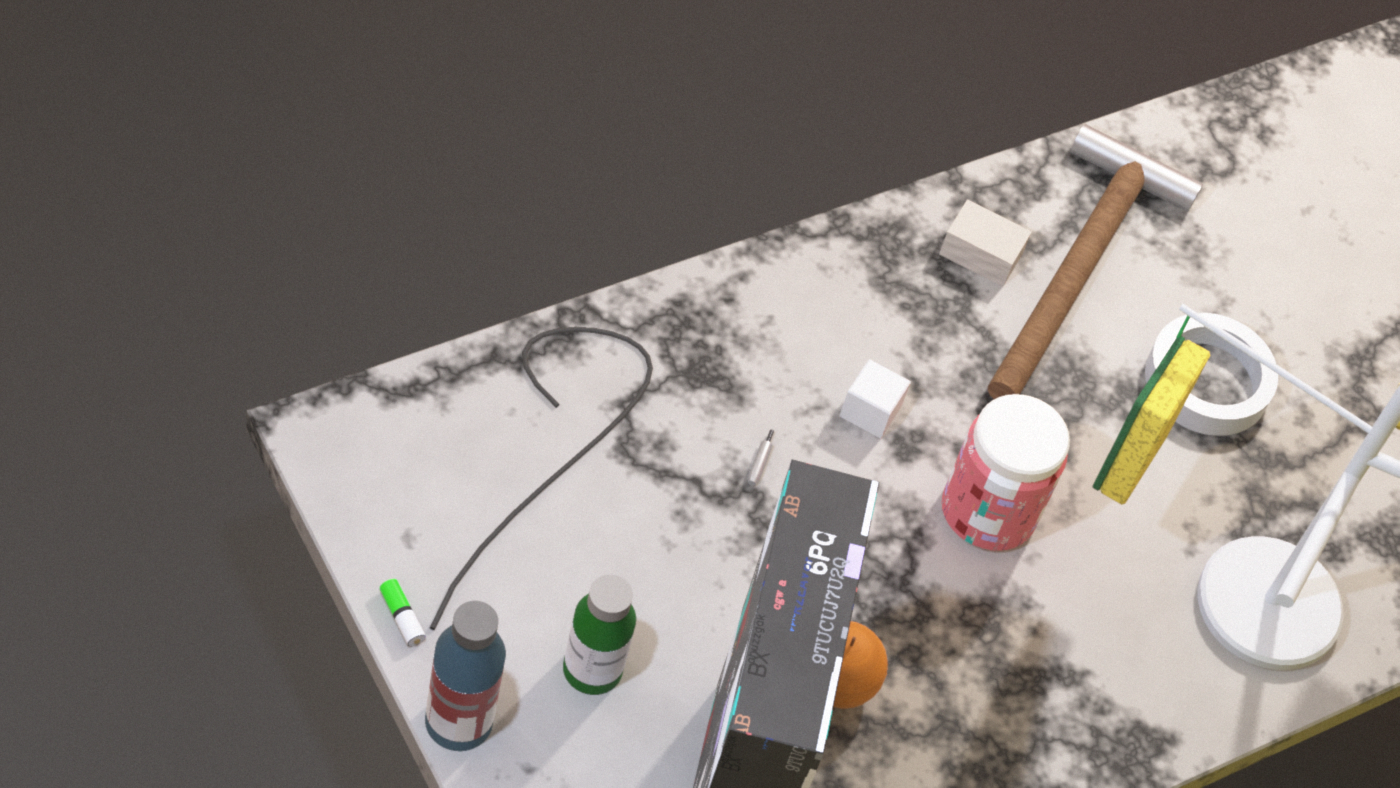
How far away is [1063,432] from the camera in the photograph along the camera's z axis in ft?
6.610

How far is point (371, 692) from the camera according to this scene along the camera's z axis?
265.4 centimetres

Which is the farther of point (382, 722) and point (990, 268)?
point (382, 722)

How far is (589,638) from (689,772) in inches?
4.96

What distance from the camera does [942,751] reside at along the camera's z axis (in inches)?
77.94

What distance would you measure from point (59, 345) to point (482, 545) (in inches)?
37.87

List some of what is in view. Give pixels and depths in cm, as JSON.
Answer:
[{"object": "plug", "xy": [760, 460], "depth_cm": 208.4}, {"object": "block", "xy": [874, 398], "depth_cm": 209.9}]

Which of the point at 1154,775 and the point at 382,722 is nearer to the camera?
the point at 1154,775

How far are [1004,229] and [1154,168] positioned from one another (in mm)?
157

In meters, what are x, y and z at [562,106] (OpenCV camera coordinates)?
(-0.155, -0.323, 3.097)

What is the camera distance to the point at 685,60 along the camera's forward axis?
10.375ft

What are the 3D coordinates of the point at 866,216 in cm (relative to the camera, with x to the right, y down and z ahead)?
(13.6, -14.5, 224.4)

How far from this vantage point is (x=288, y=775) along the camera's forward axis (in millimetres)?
2593

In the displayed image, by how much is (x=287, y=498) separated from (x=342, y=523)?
50 millimetres

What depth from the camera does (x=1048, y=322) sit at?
7.151 feet

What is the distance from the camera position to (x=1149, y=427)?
6.243 ft

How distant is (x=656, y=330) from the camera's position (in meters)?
2.149
